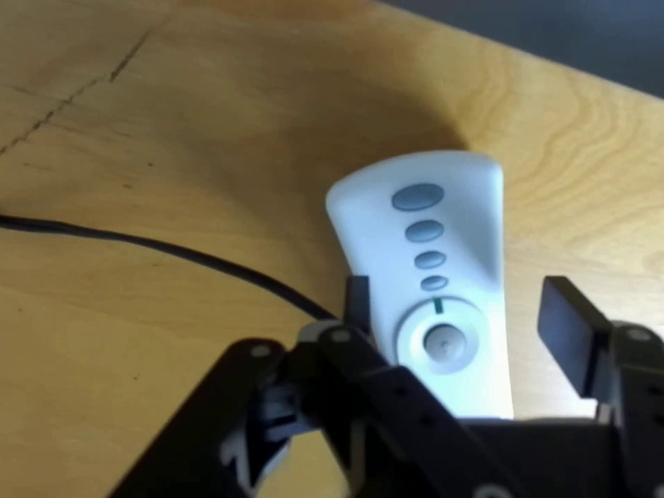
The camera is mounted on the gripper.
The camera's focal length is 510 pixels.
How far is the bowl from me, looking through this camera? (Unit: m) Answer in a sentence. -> I can't find the bowl in this picture.
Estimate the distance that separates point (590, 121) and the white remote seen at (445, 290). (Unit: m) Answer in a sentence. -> The distance separating point (590, 121) and the white remote seen at (445, 290) is roughly 0.089 meters.
